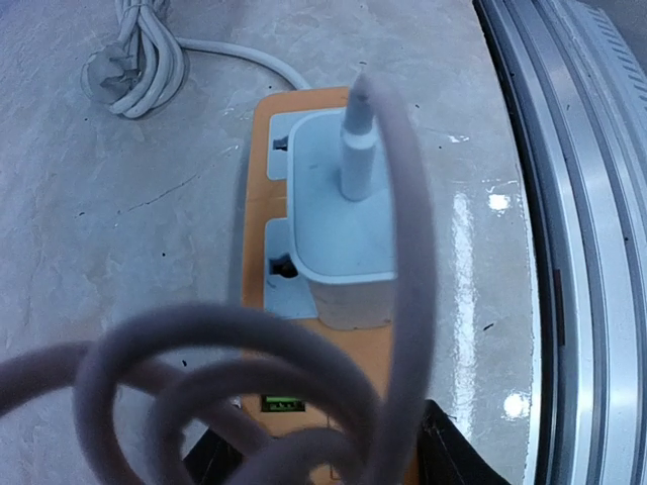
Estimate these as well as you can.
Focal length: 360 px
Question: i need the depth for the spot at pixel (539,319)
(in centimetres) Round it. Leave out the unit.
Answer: 14

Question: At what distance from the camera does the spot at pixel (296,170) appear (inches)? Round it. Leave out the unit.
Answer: 3

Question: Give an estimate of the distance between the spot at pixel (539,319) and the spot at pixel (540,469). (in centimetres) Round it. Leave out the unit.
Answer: 7

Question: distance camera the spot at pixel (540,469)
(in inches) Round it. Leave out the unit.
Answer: 5

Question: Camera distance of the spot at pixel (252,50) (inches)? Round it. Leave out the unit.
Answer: 8

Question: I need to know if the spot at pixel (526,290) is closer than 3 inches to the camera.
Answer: no

